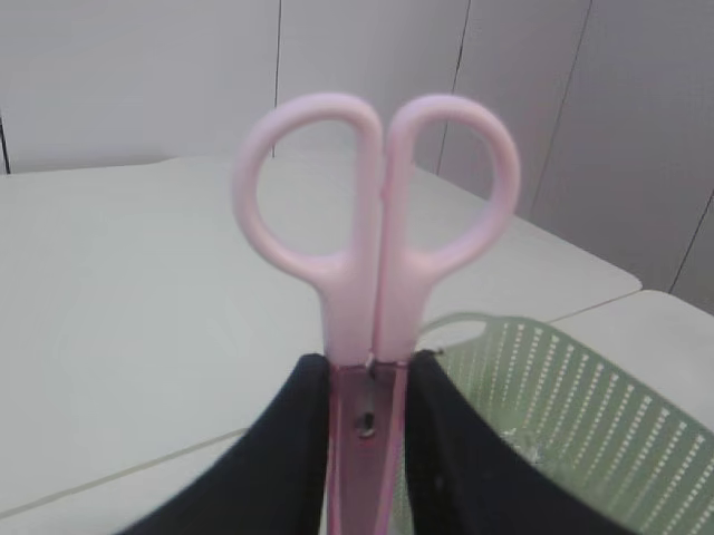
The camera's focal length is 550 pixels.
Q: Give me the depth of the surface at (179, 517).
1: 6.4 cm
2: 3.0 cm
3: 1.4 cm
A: 1
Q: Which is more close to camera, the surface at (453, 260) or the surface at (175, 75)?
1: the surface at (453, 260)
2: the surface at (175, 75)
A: 1
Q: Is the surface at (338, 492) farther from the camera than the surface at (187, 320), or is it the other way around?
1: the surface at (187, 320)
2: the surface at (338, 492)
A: 1
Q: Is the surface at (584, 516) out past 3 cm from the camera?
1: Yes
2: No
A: 1
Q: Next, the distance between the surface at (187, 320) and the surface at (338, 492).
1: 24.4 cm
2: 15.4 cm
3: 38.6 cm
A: 3
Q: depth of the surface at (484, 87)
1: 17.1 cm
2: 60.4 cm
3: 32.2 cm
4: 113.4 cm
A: 4
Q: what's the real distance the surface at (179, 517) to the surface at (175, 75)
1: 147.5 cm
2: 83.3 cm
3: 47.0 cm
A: 2
